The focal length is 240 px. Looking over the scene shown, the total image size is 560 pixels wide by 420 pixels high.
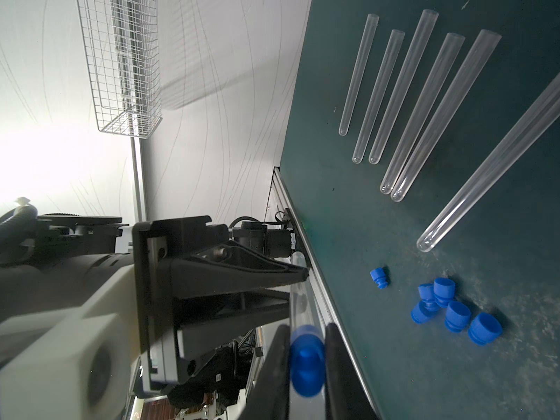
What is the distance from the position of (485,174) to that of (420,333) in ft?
0.489

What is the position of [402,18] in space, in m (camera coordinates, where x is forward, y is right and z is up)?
(0.262, 0.146, 0.213)

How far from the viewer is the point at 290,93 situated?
0.662m

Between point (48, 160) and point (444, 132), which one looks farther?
point (48, 160)

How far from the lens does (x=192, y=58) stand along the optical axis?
0.594m

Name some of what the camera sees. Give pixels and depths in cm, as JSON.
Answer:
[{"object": "blue stopper", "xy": [307, 358], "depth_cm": 7.5}]

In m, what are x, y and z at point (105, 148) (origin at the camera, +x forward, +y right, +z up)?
(0.666, -0.452, 0.151)

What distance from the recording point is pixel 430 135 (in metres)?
0.215

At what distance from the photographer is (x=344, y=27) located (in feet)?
1.294

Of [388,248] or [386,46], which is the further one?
[386,46]

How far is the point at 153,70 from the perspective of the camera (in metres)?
0.587

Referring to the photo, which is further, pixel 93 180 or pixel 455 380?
pixel 93 180

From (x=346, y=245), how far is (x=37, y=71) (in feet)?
2.433

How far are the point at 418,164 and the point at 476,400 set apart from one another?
0.191 m

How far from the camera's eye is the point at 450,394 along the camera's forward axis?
7.41 inches

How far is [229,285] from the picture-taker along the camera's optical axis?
150 mm

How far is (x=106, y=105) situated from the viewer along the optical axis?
599 mm

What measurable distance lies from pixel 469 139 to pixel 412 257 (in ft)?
0.378
